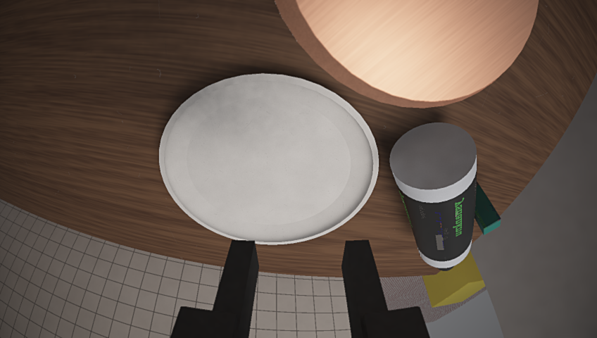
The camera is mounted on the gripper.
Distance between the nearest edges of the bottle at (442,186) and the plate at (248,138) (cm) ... 0.9
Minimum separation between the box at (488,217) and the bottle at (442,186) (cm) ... 0.5
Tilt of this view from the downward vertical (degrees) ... 41
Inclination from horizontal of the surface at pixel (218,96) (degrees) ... 28
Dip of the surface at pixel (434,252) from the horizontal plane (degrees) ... 37
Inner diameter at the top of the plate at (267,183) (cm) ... 17.3
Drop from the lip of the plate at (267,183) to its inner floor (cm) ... 1.1
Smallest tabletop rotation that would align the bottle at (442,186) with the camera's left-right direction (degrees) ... 60
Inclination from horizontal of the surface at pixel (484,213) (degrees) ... 90
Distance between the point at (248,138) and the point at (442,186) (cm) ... 14.1
